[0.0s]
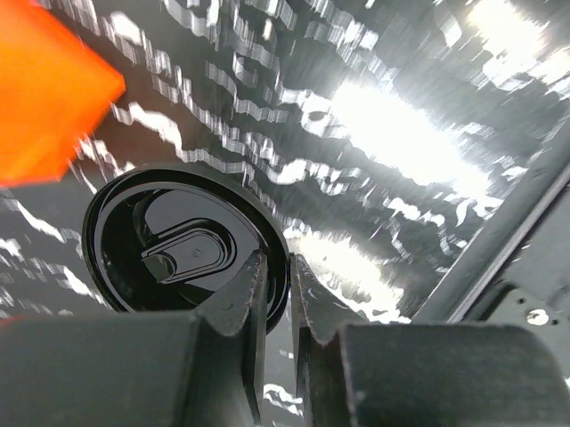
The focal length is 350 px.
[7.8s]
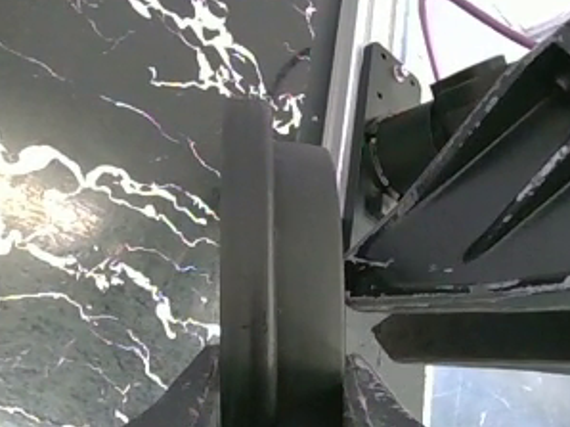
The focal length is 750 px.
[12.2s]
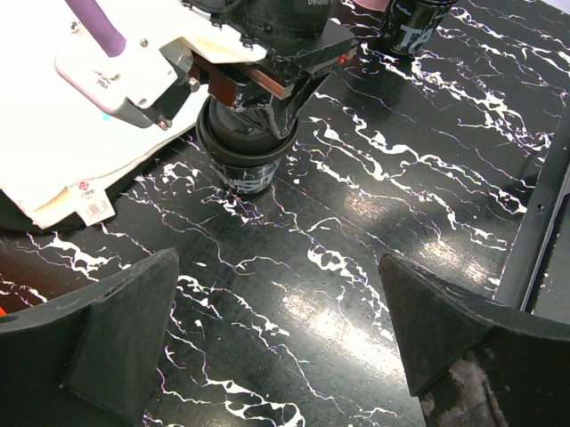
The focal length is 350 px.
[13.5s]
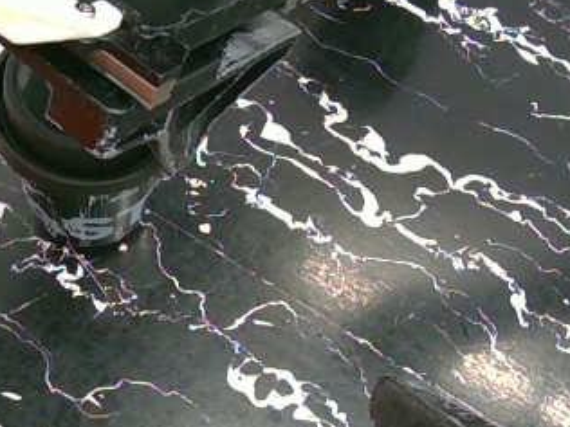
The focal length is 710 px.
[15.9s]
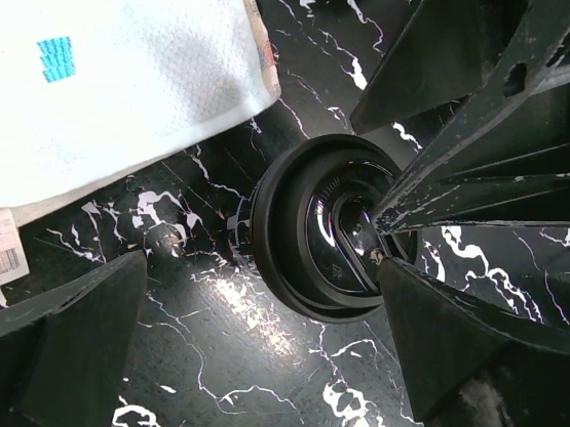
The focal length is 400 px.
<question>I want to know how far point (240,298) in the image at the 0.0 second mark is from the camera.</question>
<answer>9.2 centimeters.</answer>
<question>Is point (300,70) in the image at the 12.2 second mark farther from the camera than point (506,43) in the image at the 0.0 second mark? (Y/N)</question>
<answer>N.</answer>
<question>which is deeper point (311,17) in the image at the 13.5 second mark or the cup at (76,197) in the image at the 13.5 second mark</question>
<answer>Point (311,17) in the image at the 13.5 second mark.</answer>
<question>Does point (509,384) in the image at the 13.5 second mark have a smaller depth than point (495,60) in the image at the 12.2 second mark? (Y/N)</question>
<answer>Y.</answer>
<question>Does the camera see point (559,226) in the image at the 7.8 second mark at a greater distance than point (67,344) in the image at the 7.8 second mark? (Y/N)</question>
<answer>N.</answer>
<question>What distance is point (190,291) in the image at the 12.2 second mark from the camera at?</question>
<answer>35.6 centimeters.</answer>
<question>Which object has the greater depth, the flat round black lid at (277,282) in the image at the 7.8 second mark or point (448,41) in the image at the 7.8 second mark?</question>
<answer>Point (448,41) in the image at the 7.8 second mark.</answer>
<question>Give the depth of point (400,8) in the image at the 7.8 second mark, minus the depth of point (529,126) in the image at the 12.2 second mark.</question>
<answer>20.6 centimeters.</answer>
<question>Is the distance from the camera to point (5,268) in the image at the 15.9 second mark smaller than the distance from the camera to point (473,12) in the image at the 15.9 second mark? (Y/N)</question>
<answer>N.</answer>
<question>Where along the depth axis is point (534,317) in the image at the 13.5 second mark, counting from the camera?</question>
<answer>43.0 centimeters.</answer>
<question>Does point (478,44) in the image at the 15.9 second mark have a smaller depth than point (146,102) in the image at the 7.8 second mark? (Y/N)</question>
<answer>Y.</answer>
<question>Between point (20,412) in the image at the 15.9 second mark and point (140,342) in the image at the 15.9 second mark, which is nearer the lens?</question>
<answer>Point (20,412) in the image at the 15.9 second mark.</answer>
